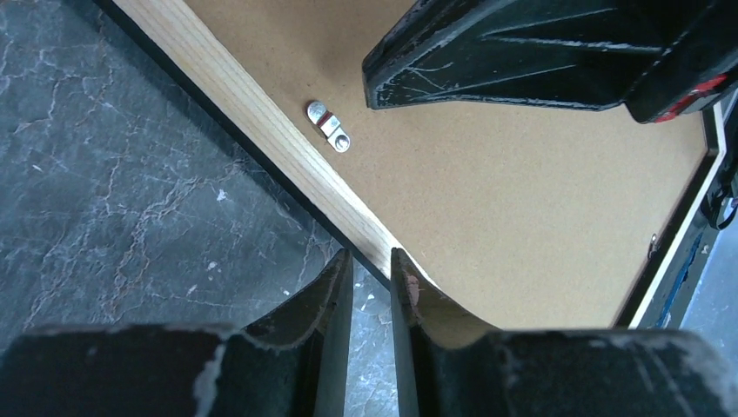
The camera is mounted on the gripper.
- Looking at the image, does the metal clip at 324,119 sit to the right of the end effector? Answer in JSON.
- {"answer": false}
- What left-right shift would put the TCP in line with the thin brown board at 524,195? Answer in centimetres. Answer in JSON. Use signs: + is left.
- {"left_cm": -9}
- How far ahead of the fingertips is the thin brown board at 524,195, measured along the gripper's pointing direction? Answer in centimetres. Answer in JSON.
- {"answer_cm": 6}
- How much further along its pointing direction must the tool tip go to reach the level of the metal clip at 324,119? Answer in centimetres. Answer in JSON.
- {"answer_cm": 3}
